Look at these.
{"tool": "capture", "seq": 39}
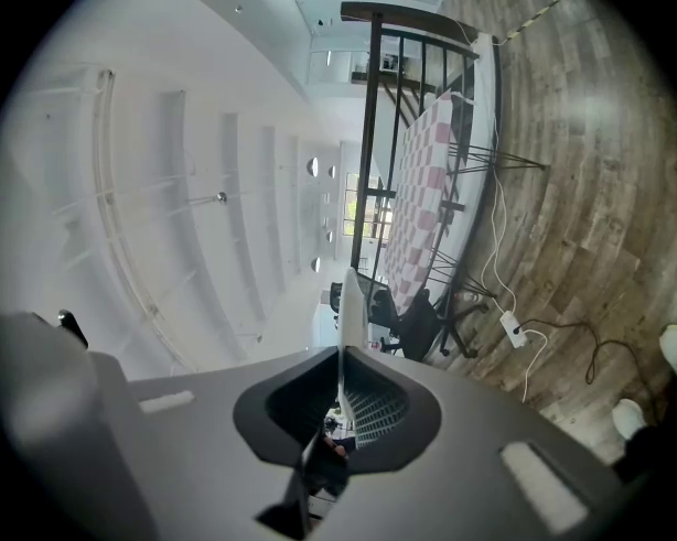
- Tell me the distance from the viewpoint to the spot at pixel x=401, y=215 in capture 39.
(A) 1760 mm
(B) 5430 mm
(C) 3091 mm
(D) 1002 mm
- (D) 1002 mm
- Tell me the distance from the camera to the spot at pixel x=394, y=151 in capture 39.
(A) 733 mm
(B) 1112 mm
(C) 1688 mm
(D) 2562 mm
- (B) 1112 mm
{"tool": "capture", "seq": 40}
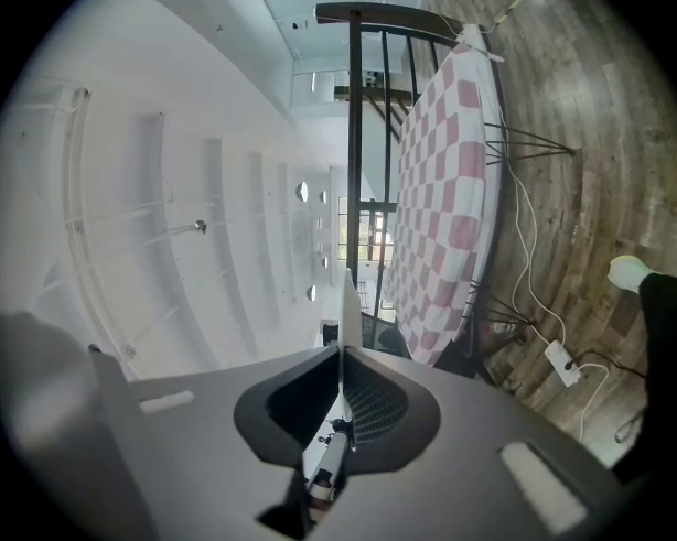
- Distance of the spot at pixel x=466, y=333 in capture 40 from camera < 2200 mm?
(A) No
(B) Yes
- (B) Yes
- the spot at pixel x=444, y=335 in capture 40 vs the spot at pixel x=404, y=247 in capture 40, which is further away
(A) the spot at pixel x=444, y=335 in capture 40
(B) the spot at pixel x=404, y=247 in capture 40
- (B) the spot at pixel x=404, y=247 in capture 40
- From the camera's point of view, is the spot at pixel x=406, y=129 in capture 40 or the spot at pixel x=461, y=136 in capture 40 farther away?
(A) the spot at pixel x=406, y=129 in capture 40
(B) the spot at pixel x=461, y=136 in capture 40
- (A) the spot at pixel x=406, y=129 in capture 40
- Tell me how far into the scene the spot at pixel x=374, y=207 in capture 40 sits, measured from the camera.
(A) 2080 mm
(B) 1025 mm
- (B) 1025 mm
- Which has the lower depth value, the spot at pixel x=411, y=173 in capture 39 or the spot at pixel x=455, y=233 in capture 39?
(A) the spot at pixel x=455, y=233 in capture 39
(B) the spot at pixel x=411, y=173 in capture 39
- (B) the spot at pixel x=411, y=173 in capture 39
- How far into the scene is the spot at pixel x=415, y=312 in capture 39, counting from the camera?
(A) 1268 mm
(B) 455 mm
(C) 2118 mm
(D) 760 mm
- (A) 1268 mm
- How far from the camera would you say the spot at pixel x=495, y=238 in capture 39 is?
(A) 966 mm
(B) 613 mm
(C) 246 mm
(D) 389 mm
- (A) 966 mm
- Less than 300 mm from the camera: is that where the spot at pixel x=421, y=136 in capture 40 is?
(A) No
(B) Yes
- (A) No
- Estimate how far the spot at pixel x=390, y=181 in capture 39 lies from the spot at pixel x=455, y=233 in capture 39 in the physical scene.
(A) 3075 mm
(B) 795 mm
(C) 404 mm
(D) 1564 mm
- (B) 795 mm
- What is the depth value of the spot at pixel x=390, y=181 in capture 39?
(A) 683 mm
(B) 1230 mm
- (B) 1230 mm
